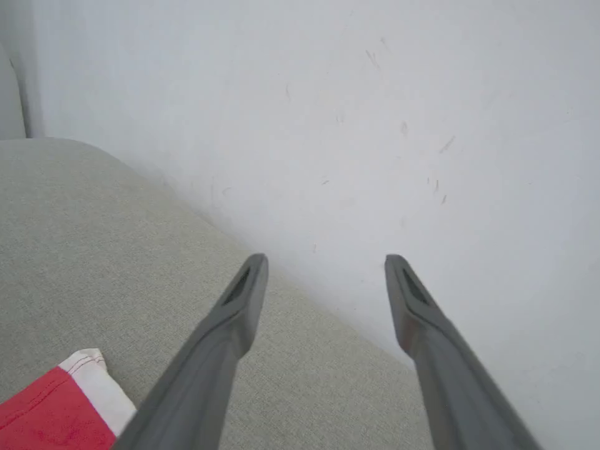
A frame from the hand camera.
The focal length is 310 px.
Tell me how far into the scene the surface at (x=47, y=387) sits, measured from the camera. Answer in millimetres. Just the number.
222
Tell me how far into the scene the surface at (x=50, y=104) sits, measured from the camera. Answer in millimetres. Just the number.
1052
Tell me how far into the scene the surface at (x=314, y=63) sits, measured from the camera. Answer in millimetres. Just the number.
495
